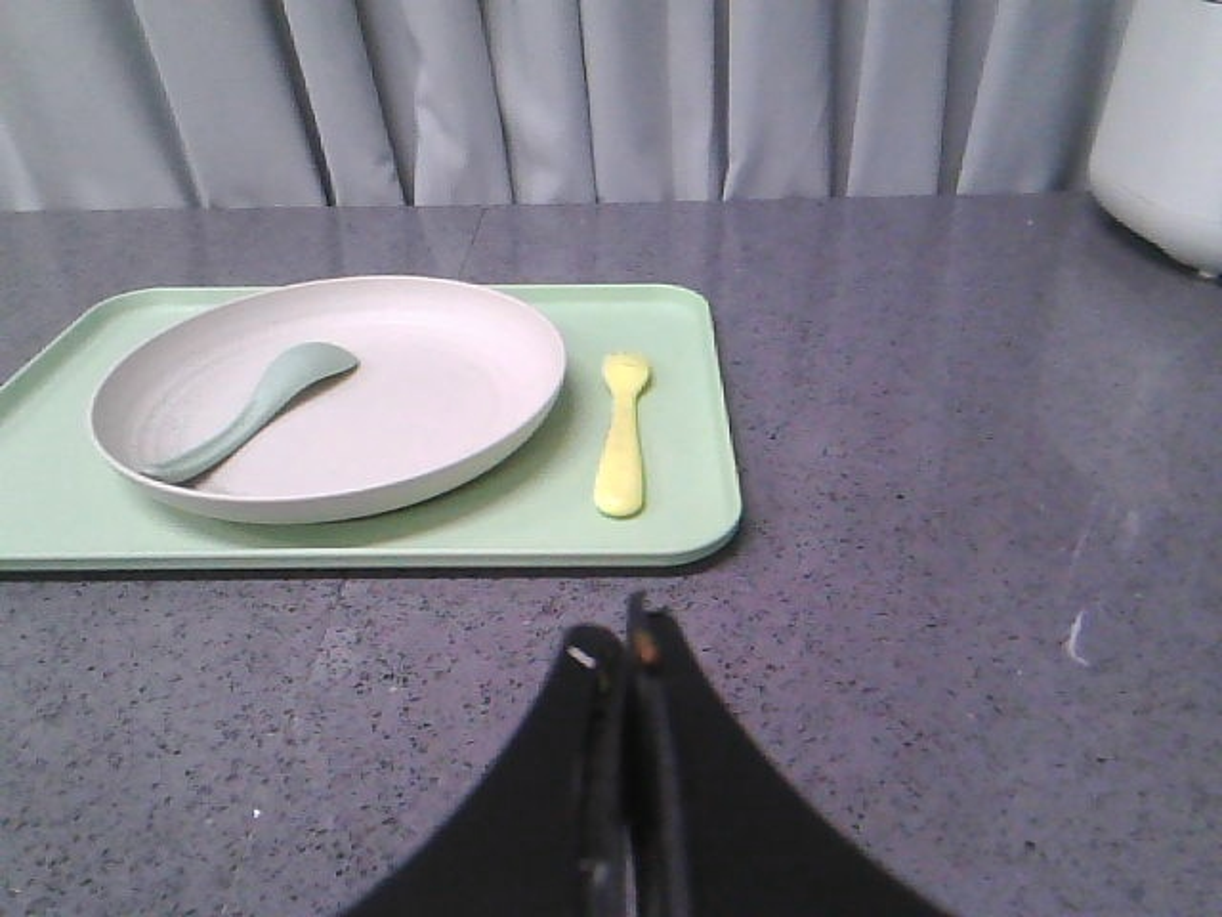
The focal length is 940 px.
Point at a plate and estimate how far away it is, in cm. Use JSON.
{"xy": [455, 381], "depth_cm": 50.9}
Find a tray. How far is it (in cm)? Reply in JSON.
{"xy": [73, 516], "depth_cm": 41.9}
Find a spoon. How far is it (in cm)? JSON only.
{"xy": [316, 362], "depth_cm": 50.2}
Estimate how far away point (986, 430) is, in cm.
46.7
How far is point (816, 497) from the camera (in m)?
0.422
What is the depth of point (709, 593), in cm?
37.1
